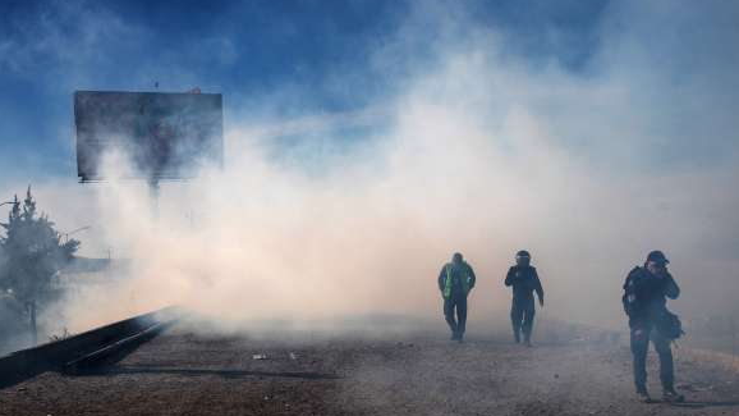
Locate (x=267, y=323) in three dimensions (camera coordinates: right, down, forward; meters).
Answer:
(-2.98, 3.37, 18.17)

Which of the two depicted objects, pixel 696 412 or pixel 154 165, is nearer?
pixel 696 412

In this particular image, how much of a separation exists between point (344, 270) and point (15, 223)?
76.9 feet

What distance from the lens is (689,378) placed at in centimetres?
902

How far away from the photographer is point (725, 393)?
795 centimetres

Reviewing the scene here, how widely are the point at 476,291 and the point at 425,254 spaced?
5458 millimetres

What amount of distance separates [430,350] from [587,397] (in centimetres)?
456

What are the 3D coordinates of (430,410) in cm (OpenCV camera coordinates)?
(71, 235, 716)

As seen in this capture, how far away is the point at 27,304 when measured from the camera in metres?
37.2

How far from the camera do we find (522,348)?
12.1 meters

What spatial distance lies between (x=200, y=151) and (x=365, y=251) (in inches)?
439

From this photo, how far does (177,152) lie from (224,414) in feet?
98.8

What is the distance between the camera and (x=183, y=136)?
115 ft

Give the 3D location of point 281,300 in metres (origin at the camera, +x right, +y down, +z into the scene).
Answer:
(-3.89, 4.10, 27.57)

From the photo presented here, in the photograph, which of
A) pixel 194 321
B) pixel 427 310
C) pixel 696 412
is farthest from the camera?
pixel 427 310

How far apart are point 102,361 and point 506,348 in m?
7.46

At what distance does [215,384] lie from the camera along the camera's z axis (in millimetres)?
8815

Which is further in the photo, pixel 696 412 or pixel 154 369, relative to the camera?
pixel 154 369

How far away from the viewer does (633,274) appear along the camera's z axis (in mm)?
7886

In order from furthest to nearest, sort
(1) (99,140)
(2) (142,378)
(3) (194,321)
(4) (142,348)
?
1. (1) (99,140)
2. (3) (194,321)
3. (4) (142,348)
4. (2) (142,378)

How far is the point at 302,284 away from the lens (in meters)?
29.8

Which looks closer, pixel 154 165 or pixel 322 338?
pixel 322 338

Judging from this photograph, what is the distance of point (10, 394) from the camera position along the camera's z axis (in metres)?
8.29
